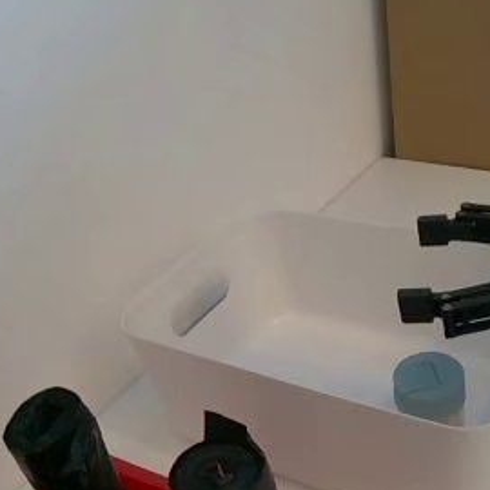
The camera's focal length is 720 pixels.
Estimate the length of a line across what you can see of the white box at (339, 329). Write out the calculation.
True size ≈ 21.8 cm
Opposite edges: (289, 478), (375, 225)
Apparent size = √((375 − 289)² + (478 − 225)²) = 267 px
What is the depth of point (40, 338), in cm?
54.6
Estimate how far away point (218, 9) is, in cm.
64.2
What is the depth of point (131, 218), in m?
0.604
